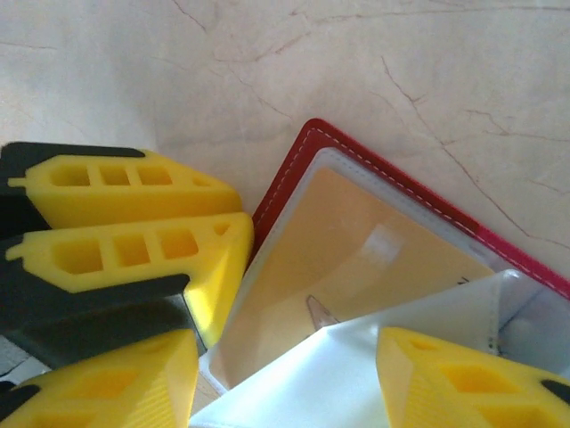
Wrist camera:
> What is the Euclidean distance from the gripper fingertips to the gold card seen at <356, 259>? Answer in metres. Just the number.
0.032
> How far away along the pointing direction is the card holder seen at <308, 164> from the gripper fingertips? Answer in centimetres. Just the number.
4.1
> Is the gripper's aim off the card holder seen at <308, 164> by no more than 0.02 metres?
No
